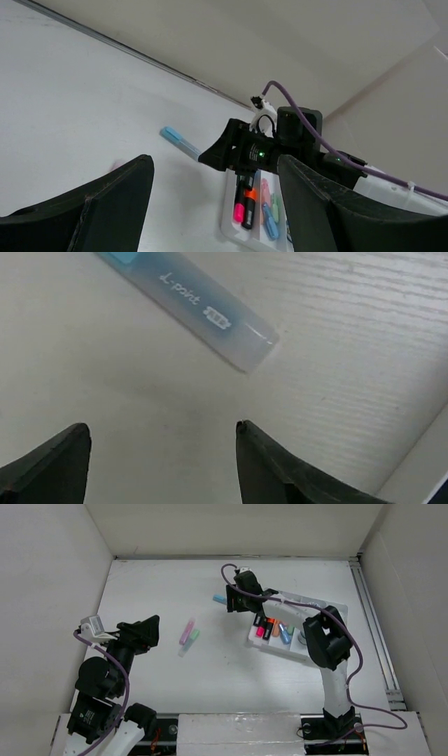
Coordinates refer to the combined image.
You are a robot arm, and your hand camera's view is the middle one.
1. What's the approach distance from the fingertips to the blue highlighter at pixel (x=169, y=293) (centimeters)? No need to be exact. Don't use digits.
Seven centimetres
